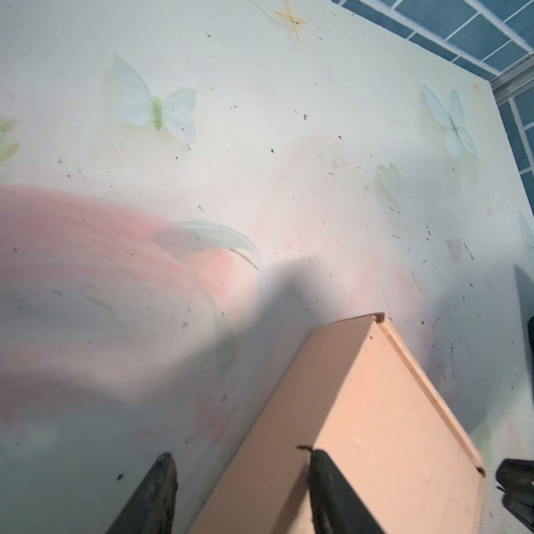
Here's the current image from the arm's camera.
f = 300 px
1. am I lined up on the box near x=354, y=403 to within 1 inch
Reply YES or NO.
NO
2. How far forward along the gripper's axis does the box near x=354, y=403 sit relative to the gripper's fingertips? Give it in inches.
1.0 inches
